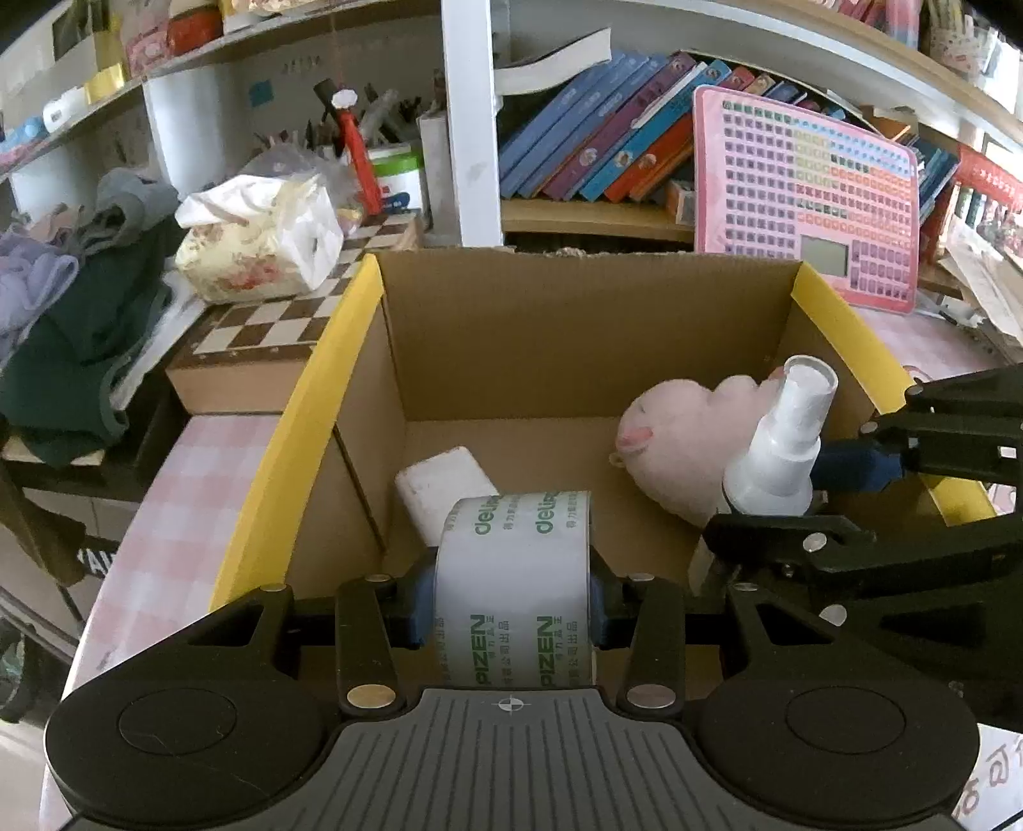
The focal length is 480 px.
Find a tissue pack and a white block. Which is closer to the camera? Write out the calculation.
Tissue pack: at (256, 248), depth ≈ 28.7 cm
White block: at (444, 489), depth ≈ 22.9 cm
Comparison: 22.9 < 28.7
Answer: white block
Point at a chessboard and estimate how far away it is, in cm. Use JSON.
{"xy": [282, 312], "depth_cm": 31.9}
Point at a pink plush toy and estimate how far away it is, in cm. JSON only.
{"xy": [678, 447], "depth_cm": 21.3}
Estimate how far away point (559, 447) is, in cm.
28.3
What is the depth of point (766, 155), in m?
0.376
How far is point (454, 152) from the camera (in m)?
0.382
